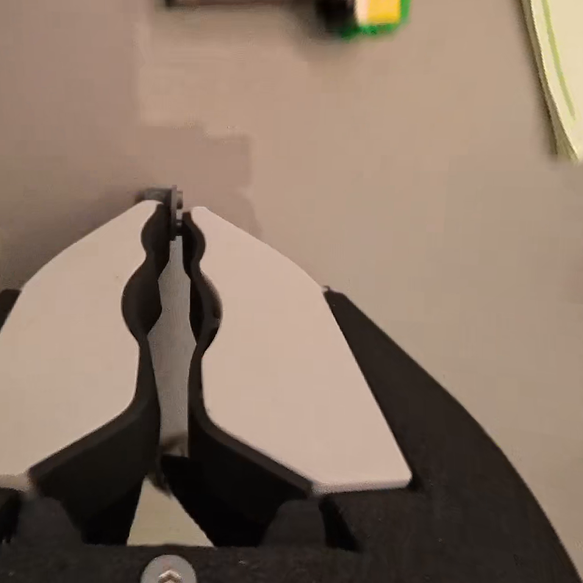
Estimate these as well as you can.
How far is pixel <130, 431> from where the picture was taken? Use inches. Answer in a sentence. The range from the camera to pixel <130, 431> is 2.7in.
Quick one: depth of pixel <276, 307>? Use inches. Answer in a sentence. Pixel <276, 307> lies at roughly 3.7in from the camera.
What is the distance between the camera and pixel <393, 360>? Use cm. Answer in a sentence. From the viewpoint of this photo, pixel <393, 360> is 8.9cm away.
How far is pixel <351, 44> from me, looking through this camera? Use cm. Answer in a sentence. From the viewpoint of this photo, pixel <351, 44> is 16.3cm away.
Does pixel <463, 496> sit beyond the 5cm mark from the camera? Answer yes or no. yes
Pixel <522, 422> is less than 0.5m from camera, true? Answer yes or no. yes
